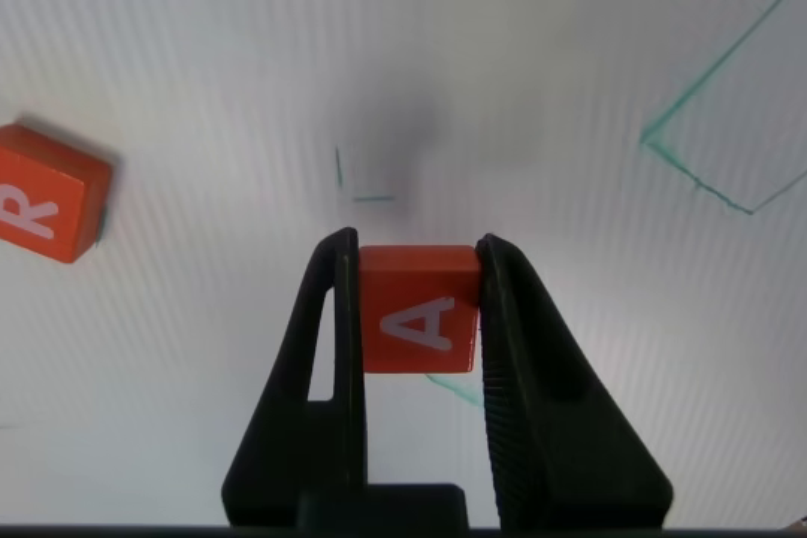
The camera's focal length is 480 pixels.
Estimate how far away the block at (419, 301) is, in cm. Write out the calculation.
True size: about 3.2 cm
Edge pixels: (419, 245), (419, 372)
Size in pixels = 372 - 245 = 127 px
Depth = focal length * true size / size in pixels = 480 * 3.2 / 127 = 12.1 cm
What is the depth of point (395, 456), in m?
0.21
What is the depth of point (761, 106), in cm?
13.4
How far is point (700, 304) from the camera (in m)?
0.17
